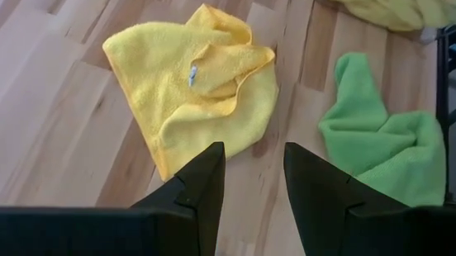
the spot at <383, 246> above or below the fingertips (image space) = below
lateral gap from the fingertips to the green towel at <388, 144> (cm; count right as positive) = 17.5
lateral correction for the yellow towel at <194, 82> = left
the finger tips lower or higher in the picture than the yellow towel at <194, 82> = lower
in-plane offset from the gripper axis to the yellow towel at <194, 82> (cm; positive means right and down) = [-5.6, 2.1]
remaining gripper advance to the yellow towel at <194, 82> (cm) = 20.4
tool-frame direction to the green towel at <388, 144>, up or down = down
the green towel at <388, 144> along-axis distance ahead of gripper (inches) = 7.4
